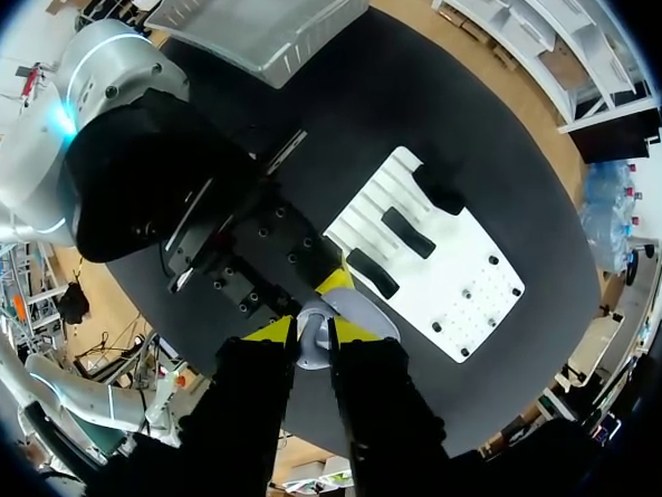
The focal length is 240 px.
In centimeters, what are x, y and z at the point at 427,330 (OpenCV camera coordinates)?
(13.2, 11.3, 29.3)

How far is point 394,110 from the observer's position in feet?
0.825

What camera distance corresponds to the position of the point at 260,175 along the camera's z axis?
0.107 meters

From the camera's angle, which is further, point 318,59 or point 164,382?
point 164,382

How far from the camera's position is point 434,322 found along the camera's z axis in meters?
0.290

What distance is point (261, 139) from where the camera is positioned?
0.266 metres

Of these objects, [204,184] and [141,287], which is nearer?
[204,184]

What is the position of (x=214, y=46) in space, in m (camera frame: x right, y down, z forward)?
(-0.141, -0.247, 0.182)

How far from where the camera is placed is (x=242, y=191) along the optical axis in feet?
0.349

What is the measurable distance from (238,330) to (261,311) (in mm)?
223

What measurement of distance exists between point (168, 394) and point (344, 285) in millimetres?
523

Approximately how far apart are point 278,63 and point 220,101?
11.8 cm

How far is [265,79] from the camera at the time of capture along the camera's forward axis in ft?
0.756

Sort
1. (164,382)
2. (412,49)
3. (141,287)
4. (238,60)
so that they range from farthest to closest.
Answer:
(164,382), (141,287), (412,49), (238,60)

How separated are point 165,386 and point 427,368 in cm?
51.7

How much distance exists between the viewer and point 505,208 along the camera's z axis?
0.863ft

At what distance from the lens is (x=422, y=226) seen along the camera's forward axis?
269 millimetres

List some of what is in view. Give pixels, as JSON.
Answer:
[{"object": "small pale earbud", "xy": [312, 352]}]
